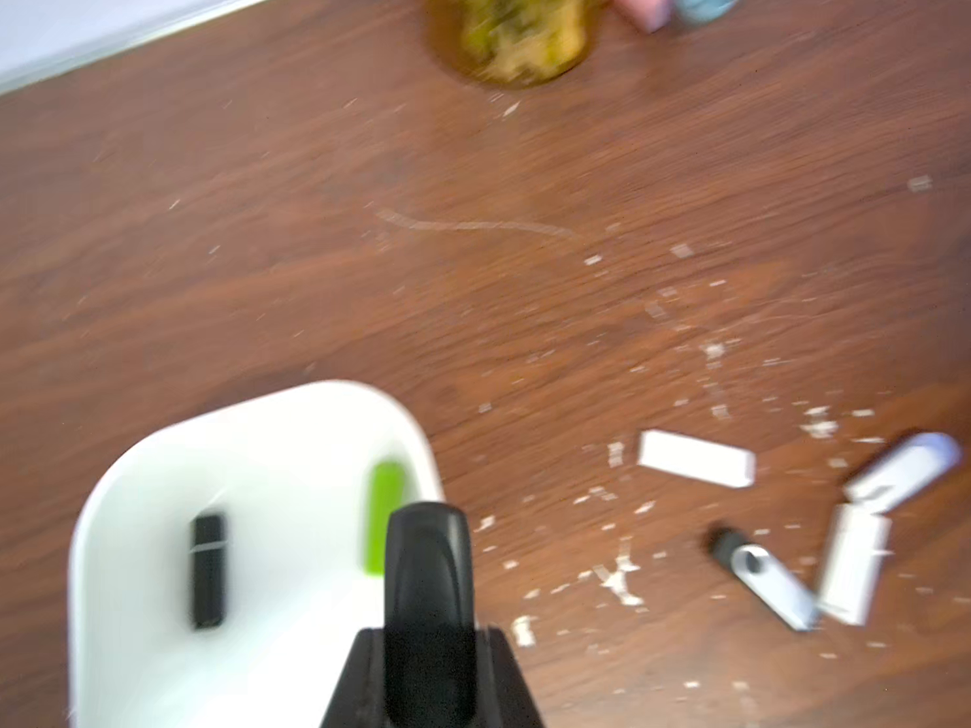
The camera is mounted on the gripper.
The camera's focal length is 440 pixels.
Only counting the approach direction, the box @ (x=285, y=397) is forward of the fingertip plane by 13 cm.
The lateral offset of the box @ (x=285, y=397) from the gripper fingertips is 7 cm left.
